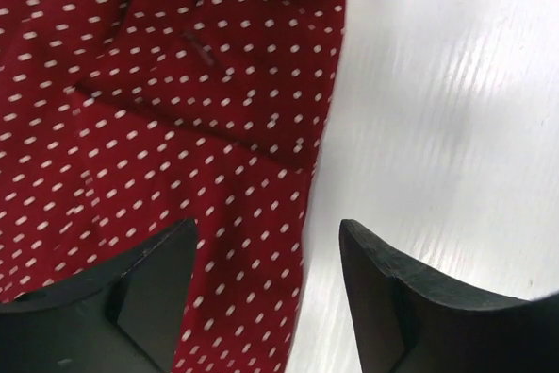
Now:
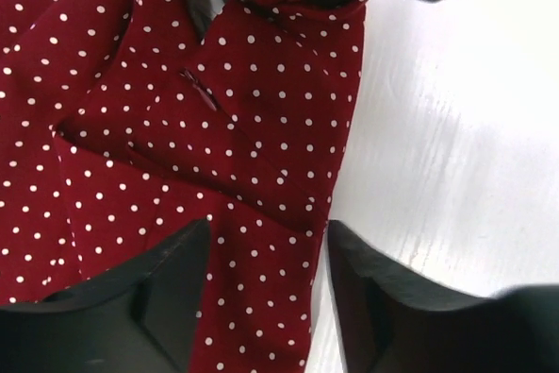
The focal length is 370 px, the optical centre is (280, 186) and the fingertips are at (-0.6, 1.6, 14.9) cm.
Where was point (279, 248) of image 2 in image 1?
[271, 183]
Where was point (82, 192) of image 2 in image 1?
[95, 142]
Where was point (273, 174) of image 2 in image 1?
[266, 118]
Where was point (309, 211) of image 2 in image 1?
[299, 151]
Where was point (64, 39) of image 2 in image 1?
[77, 6]
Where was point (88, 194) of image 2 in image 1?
[100, 144]
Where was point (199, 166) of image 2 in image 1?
[199, 117]
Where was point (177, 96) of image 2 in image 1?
[178, 54]
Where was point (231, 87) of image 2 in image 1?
[226, 42]
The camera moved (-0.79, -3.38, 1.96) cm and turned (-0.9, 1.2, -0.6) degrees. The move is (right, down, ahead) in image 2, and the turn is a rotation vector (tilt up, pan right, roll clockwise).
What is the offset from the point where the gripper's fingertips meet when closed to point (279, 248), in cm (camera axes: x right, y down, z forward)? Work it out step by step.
Same point in image 1: (271, 183)
Lens distortion: small
Without the rotation = (271, 183) rotated by (0.9, -1.2, 0.6) degrees = (263, 177)
Disparity in y = 177 - 248 = -71 px
Pixels from centre = 177 - 186 = -9 px
Depth = (focal length × move down - pixels from centre × move ahead) / disparity = (370 × (-3.38) - (-9) × 1.96) / (-71) = (-1250.6 - (-17.64)) / (-71) = -1232.96 / (-71) = 17.4 cm
Right of the camera = (x - centre x) × depth / focal length = (279 - 280) × 17.4 / 370 = 0.0 cm
Down from the camera = (y - centre y) × depth / focal length = (248 - 186) × 17.4 / 370 = 2.9 cm
From the fingertips = (right, down, depth) - fingertips = (0.0, 2.9, 17.4) - (-0.6, 1.6, 14.9) = (0.6, 1.3, 2.5) cm
Between the fingers? no
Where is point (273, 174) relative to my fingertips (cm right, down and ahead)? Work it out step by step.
Same point in image 1: (266, 118)
Lens distortion: small
Without the rotation = (266, 118) rotated by (0.9, -1.2, 0.6) degrees = (259, 112)
Disparity in y = 112 - 174 = -62 px
Pixels from centre = 112 - 186 = -74 px
Depth = (focal length × move down - pixels from centre × move ahead) / disparity = (370 × (-3.38) - (-74) × 1.96) / (-62) = (-1250.6 - (-145.04)) / (-62) = -1105.56 / (-62) = 17.8 cm
Right of the camera = (x - centre x) × depth / focal length = (273 - 280) × 17.8 / 370 = -0.3 cm
Down from the camera = (y - centre y) × depth / focal length = (174 - 186) × 17.8 / 370 = -0.6 cm
From the fingertips = (right, down, depth) - fingertips = (-0.3, -0.6, 17.8) - (-0.6, 1.6, 14.9) = (0.3, -2.2, 2.9) cm
Between the fingers? no
